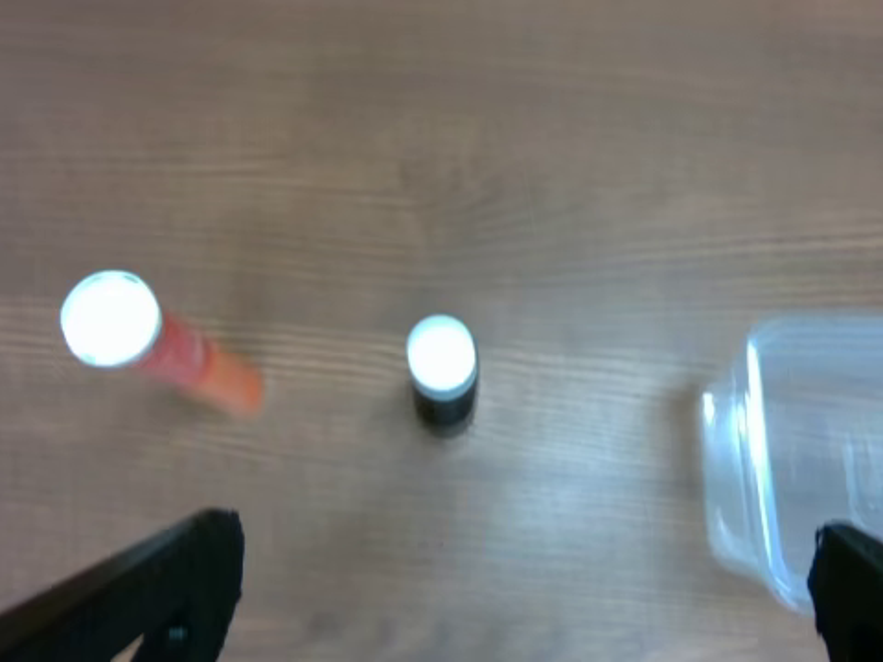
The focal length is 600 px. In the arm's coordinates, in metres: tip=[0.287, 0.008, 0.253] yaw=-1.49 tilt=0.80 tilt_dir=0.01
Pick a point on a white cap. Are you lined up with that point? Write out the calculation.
White cap: pixel (111, 313)
Going straight down, the gripper lands at: (487, 543)
Gap right in the image ≈ -0.153 m
Gap up in the image ≈ 0.083 m
Image right, in the arm's axes = (cos(yaw), sin(yaw)) = (cos(-1.49), sin(-1.49)) = (0.081, -0.997)
Image up, in the arm's axes = (-sin(yaw), cos(yaw)) = (0.997, 0.081)
Move = gap right × image right + gap up × image up = -0.153 × (0.081, -0.997) + 0.083 × (0.997, 0.081) = (0.070, 0.159) m
New position = tip + move = (0.287, 0.008) + (0.070, 0.159) = (0.357, 0.167) m
Distance to move = √(0.070² + 0.159²) = 0.174 m
Lined up (within 0.02 m)? 0.174 ≥ 0.02, so no
